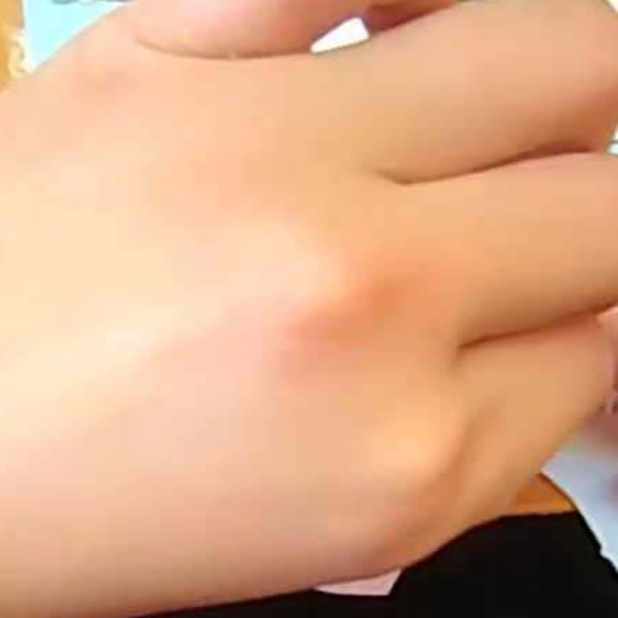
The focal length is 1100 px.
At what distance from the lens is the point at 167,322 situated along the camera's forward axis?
11.4 cm

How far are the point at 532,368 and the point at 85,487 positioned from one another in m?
0.054

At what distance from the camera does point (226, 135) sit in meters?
0.119

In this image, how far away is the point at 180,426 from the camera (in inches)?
4.46

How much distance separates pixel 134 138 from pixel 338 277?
0.099 feet

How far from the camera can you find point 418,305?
111 mm

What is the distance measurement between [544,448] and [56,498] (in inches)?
2.30

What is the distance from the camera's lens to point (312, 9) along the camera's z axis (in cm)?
11.9

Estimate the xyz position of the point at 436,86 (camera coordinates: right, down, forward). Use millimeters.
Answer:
(14, -23, 121)

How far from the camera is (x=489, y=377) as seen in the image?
123 mm

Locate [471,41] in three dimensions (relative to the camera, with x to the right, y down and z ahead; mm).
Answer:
(18, -29, 123)

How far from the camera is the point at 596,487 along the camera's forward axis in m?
0.196

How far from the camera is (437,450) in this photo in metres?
0.113

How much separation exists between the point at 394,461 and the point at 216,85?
0.147 feet

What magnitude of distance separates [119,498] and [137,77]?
0.151 feet

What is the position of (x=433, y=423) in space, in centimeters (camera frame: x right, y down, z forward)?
(1.3, 1.2, 11.3)

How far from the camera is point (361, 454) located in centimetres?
11.1
